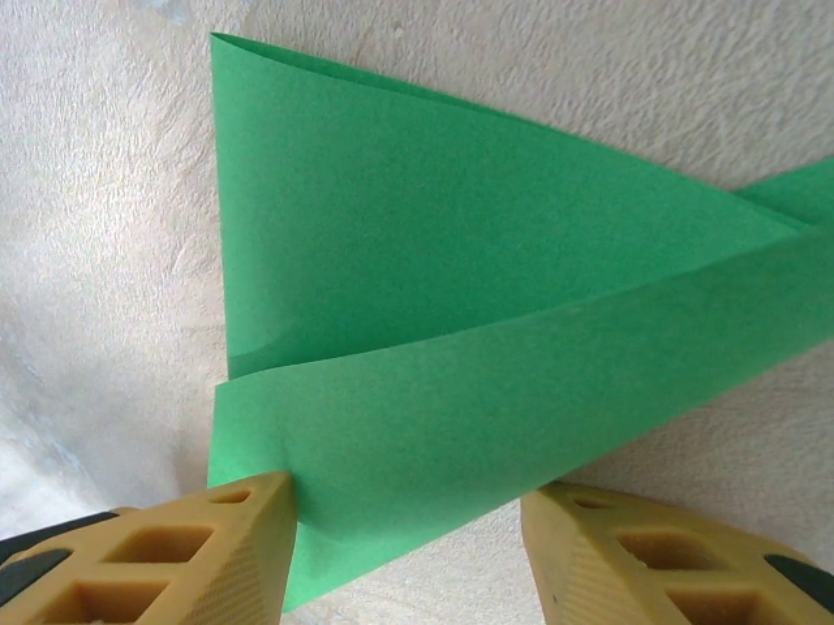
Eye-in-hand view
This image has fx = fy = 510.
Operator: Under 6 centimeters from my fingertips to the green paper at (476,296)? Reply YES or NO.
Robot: YES.
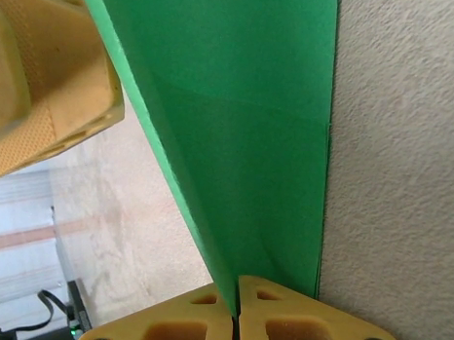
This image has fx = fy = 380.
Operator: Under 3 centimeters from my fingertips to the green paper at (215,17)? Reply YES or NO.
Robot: NO.
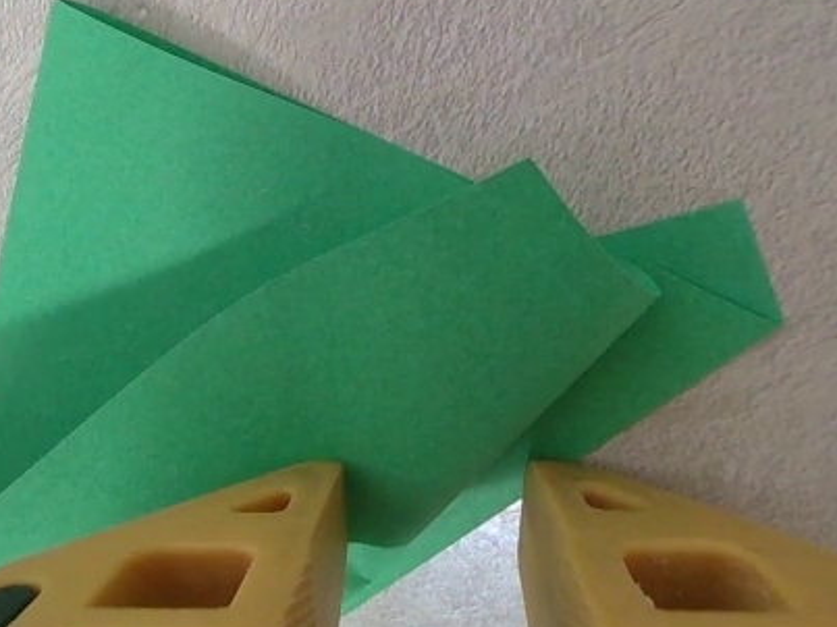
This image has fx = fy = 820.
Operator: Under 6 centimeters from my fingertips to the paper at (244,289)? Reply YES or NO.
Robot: YES.
